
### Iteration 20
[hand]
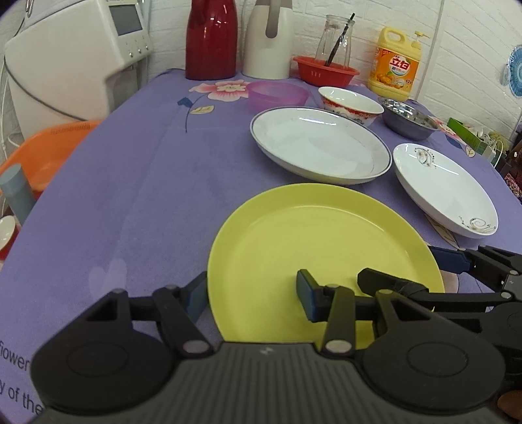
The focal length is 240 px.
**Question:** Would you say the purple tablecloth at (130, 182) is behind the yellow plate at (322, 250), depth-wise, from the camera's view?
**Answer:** yep

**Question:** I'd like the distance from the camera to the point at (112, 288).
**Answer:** 14.4 cm

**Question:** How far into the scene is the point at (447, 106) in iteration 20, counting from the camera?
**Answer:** 74.0 cm


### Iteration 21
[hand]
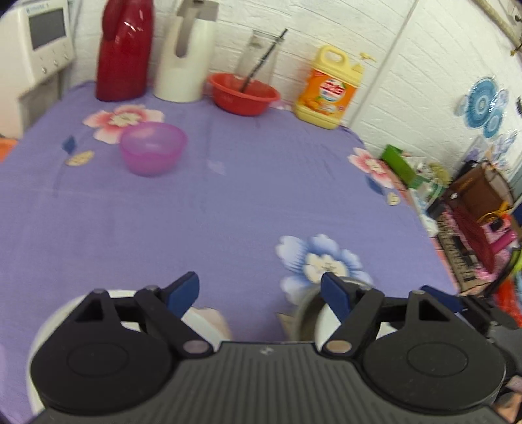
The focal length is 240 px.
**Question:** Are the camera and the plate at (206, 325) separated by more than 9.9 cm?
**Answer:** yep

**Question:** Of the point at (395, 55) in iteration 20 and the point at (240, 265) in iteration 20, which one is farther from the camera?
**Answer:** the point at (395, 55) in iteration 20

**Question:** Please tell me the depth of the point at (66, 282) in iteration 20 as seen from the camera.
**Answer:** 13.5 cm

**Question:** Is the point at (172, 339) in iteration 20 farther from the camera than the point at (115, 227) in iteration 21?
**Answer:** nope

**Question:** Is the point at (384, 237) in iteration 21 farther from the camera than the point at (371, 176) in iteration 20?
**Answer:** yep

